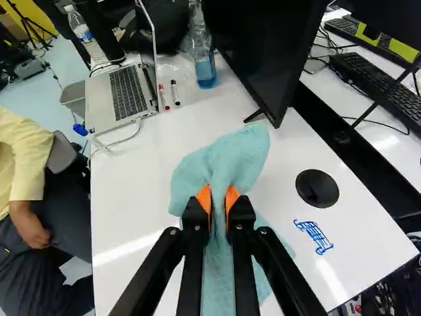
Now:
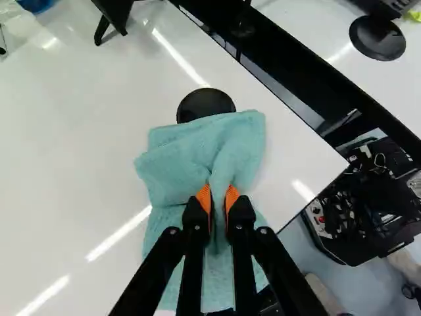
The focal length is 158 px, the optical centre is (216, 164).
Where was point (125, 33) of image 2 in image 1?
[278, 127]
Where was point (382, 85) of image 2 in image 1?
out of view
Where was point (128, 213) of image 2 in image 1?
hidden
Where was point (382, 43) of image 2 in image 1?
out of view
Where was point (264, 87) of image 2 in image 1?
[358, 180]
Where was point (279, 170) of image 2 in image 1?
[369, 241]
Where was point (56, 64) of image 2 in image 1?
[215, 125]
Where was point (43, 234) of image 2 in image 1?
hidden
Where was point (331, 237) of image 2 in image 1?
out of view
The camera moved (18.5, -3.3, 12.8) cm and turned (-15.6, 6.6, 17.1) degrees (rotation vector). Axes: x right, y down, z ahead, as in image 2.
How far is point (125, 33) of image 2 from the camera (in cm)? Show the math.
In image 1: (278, 127)
Lens distortion: small
Corrected for the turn = (278, 127) rotated by (15.6, -6.6, -17.1) degrees = (243, 64)
Shift in x = 243 - 125 = 118 px
Pixels from centre = 243 - 216 = 27 px
Depth = (focal length * move right - pixels from centre * move ahead) / shift = (158 * 18.5 - 27 * 12.8) / 118 = (2923 - 345.6) / 118 = 2577.4 / 118 = 21.8 cm
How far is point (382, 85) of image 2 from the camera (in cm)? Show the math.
In image 1: out of view, so can't triangulate
Depth ≈ 21.3 cm
